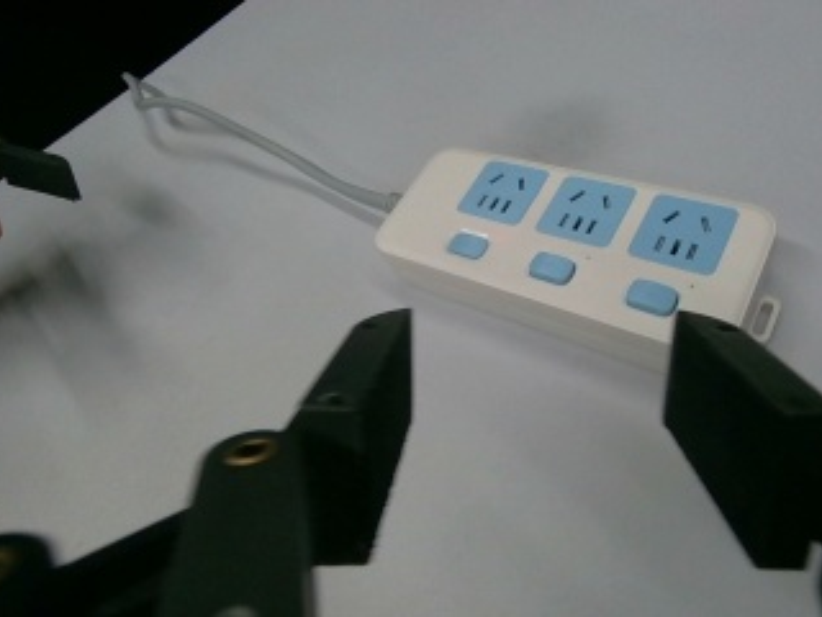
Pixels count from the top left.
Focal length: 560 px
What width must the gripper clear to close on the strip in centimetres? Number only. 7.3
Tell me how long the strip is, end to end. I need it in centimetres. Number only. 16.5
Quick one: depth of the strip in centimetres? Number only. 22.9
